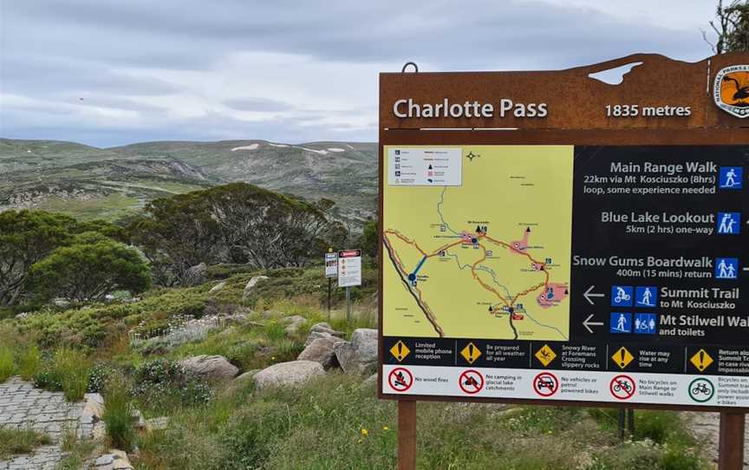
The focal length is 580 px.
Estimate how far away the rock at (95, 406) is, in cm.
622.3
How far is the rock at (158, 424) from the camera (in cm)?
570.3
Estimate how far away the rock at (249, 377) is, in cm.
735.5
